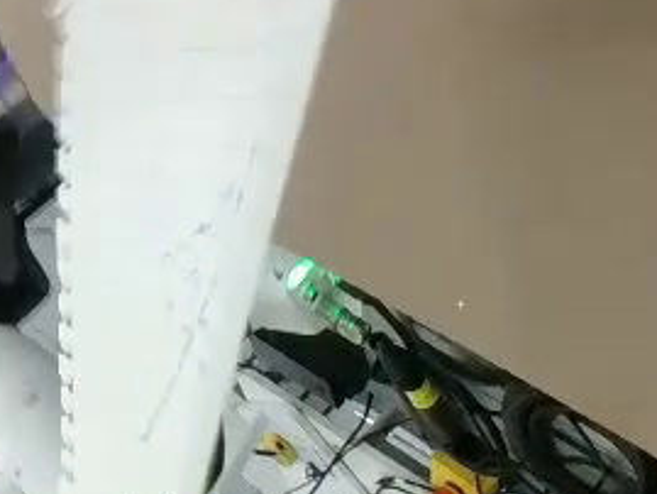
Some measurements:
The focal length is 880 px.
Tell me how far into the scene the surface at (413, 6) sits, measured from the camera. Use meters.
0.375 meters
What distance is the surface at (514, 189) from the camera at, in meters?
0.415 meters
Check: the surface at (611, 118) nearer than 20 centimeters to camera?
nope
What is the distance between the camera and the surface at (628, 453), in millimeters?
743 millimeters
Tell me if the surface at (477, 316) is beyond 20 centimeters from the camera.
yep
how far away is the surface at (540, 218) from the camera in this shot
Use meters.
0.415 meters
